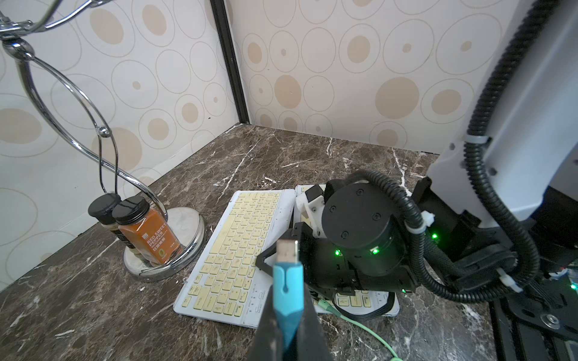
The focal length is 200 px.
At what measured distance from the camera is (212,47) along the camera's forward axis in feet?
2.17

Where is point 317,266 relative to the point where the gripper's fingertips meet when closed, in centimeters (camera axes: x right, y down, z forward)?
(3.6, 4.3, 14.0)

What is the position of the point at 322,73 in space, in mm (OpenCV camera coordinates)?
(108, -297, 601)

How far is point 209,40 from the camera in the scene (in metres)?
0.65

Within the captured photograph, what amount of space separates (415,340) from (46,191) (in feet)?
2.26

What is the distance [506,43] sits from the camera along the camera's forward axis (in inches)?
4.43

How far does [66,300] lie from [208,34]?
2.292ft

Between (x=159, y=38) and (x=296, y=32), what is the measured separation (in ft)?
1.20

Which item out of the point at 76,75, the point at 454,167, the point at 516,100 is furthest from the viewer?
the point at 76,75

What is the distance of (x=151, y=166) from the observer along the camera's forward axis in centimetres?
57.8

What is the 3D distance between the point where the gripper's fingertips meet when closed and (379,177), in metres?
0.11

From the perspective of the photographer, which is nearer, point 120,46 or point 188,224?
point 188,224

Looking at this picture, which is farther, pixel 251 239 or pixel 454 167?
pixel 251 239

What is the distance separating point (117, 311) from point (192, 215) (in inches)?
6.74

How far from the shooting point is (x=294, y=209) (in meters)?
0.42

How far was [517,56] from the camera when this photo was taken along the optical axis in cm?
10.8

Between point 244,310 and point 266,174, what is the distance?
299 millimetres

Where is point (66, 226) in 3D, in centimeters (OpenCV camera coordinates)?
(-48.9, 9.6, 44.7)

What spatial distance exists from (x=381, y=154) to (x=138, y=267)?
0.56m

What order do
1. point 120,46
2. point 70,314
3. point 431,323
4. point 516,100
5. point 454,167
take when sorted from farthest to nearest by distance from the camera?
point 120,46, point 70,314, point 431,323, point 454,167, point 516,100

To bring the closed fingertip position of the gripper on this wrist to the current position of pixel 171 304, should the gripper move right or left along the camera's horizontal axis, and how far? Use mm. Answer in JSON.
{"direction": "left", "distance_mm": 175}

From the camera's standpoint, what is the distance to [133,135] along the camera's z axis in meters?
0.53

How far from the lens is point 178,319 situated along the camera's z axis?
0.29 m

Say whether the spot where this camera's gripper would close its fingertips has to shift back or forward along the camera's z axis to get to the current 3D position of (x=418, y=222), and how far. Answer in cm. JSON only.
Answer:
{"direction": "forward", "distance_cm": 5.0}

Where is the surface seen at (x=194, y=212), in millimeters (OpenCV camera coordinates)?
(-189, 63, 416)

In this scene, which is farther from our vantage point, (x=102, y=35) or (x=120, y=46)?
(x=120, y=46)

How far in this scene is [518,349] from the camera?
0.23 m
